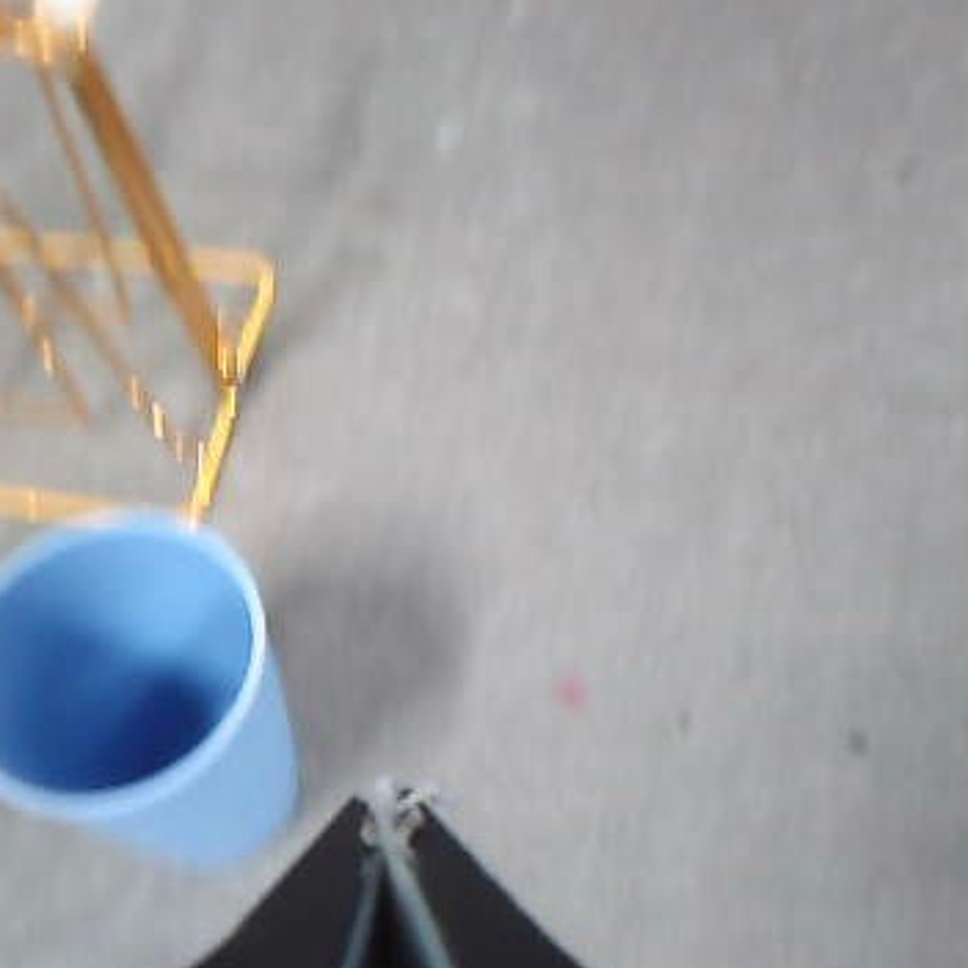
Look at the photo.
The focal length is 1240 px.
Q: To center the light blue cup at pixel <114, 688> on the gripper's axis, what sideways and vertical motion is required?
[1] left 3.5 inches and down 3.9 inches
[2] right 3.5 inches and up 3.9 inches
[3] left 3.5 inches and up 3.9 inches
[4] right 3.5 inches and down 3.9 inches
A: 1
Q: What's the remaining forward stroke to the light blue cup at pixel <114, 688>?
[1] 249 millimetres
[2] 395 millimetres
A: 1
